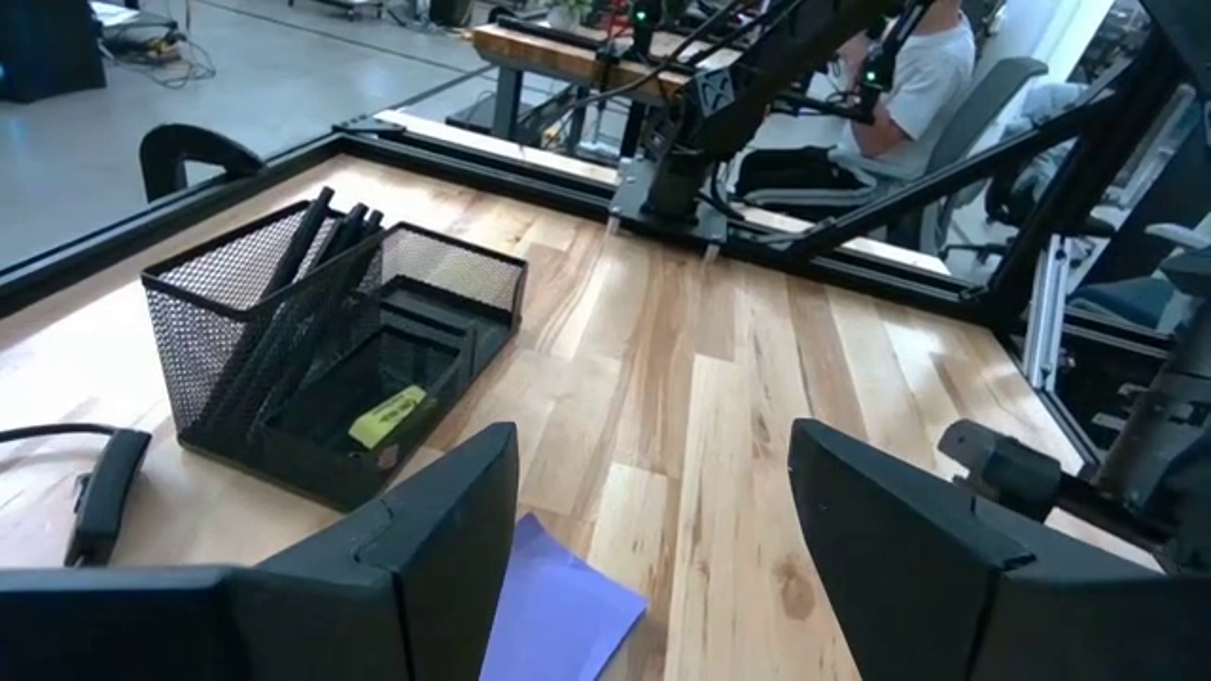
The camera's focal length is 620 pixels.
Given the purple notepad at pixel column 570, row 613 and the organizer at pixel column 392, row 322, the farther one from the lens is the organizer.
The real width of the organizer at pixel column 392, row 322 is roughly 16.7 centimeters.
